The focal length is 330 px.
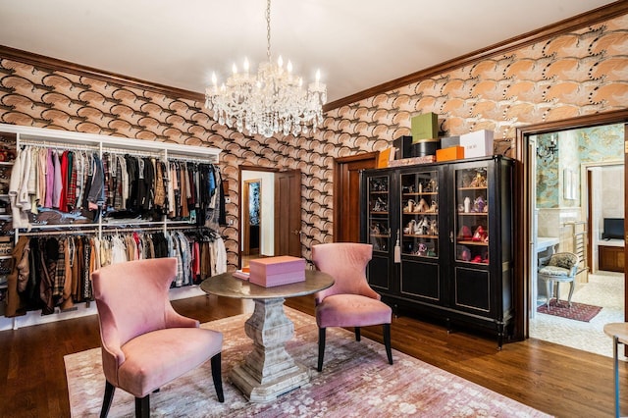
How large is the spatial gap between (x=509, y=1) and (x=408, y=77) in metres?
1.55

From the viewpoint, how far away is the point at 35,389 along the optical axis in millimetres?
2342

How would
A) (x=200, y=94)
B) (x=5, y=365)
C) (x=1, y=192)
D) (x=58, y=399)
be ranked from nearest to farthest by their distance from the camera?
1. (x=58, y=399)
2. (x=5, y=365)
3. (x=1, y=192)
4. (x=200, y=94)

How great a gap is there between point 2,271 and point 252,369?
300cm

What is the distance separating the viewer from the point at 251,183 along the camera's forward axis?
8727 millimetres

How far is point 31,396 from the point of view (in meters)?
2.24

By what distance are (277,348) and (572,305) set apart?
4109 millimetres

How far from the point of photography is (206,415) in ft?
6.65

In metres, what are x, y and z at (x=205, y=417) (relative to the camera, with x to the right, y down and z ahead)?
(-0.66, 1.27, 2.01)

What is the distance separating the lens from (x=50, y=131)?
3.57m

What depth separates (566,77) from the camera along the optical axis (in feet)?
9.87

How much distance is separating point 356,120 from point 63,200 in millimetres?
3827

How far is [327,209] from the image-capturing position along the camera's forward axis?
17.6 ft

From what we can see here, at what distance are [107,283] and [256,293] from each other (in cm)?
87

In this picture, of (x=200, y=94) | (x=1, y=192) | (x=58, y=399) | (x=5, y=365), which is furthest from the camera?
(x=200, y=94)

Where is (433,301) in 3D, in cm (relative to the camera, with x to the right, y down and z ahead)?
(126, 98, 348)

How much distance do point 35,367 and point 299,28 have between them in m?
3.69

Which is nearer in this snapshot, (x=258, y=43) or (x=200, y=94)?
(x=258, y=43)

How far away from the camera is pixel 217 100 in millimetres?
2758

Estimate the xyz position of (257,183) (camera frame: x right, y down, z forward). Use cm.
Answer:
(-148, -66, 866)

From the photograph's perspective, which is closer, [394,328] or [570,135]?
[394,328]

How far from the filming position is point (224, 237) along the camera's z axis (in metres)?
5.31

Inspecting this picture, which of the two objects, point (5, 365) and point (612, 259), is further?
point (612, 259)
